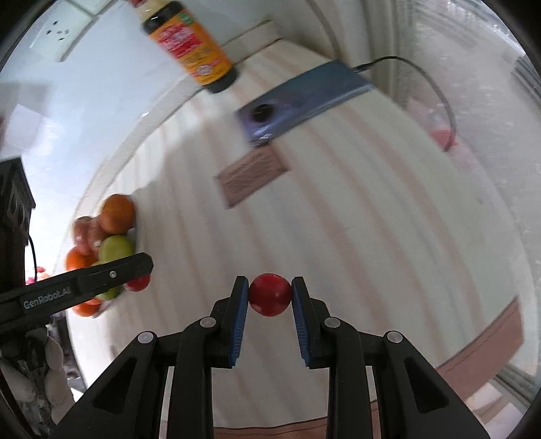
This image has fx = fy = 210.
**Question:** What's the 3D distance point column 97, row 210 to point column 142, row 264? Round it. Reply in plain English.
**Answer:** roughly 0.39 m

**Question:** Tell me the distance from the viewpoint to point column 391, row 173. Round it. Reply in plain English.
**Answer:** 0.15 m.

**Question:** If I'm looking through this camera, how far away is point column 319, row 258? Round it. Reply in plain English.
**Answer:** The depth is 0.16 m.

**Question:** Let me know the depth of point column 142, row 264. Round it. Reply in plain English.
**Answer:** The depth is 0.14 m.

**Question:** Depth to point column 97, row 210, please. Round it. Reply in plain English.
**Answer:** 0.37 m.

